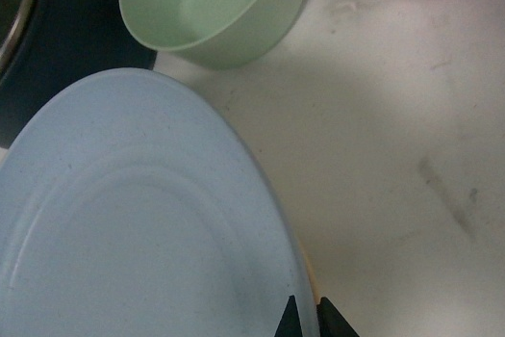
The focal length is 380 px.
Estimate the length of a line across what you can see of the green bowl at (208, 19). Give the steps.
Physical span ≈ 9.5 cm
Opposite edges: (126, 26), (291, 26)
Apparent span = 291 − 126 = 165 px
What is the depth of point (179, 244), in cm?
14.6
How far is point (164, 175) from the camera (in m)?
0.153
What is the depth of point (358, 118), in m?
0.198
